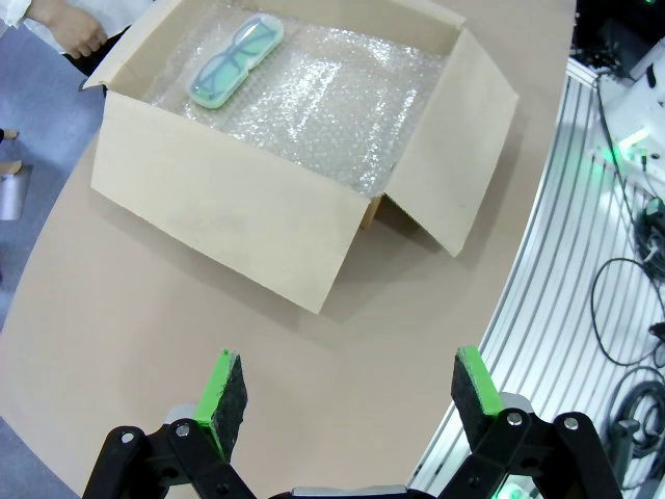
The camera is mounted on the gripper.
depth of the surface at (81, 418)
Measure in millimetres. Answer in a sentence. The distance between the lens and the surface at (81, 418) is 381mm.
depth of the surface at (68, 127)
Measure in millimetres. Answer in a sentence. The distance between the lens and the surface at (68, 127) is 1535mm.
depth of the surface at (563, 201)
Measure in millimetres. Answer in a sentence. The distance between the lens and the surface at (563, 201) is 579mm.
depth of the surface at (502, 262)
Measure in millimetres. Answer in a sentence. The distance between the lens and the surface at (502, 262) is 415mm.
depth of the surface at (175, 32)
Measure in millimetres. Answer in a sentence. The distance between the lens and the surface at (175, 32) is 428mm.
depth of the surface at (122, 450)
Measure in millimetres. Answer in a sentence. The distance between the lens and the surface at (122, 450) is 77mm.
